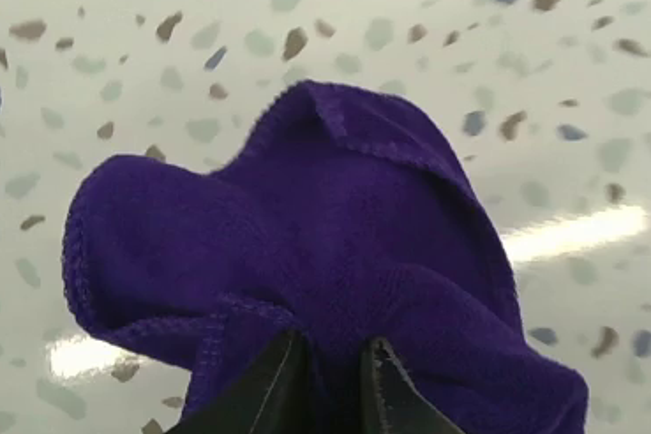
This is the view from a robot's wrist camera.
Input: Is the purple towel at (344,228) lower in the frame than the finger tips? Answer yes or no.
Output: No.
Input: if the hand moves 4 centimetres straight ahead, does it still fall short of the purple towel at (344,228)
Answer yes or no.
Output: No.
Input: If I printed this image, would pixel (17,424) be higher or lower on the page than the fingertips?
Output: Lower.
